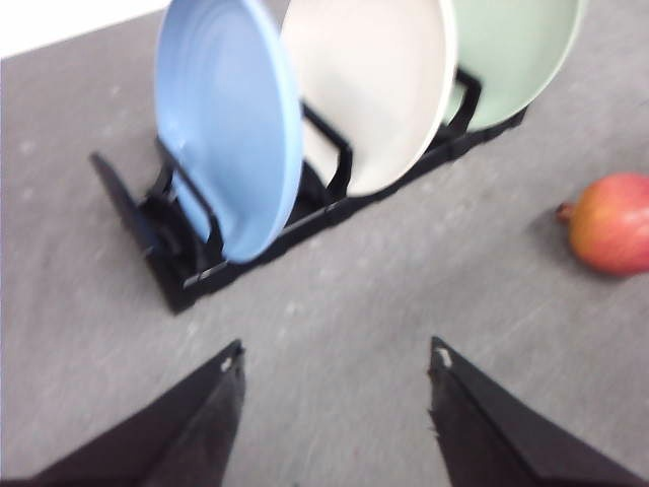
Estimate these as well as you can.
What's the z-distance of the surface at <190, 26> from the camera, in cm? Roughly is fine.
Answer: 37 cm
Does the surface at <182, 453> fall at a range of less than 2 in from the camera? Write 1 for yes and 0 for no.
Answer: 0
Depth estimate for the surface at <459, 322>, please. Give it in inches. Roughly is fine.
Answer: 14 in
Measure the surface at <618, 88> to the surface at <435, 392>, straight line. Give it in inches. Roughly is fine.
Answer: 23 in
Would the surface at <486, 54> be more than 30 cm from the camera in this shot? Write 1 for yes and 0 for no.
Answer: 1
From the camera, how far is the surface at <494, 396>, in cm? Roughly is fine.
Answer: 10 cm
